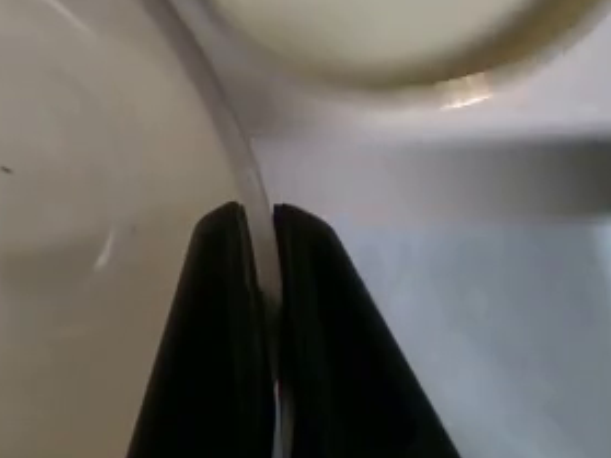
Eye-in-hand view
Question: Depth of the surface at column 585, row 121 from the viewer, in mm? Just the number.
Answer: 268

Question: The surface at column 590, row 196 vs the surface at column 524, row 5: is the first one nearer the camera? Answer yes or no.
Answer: No.

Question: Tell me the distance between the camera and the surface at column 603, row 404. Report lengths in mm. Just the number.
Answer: 647

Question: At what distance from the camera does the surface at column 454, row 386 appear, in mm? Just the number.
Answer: 660

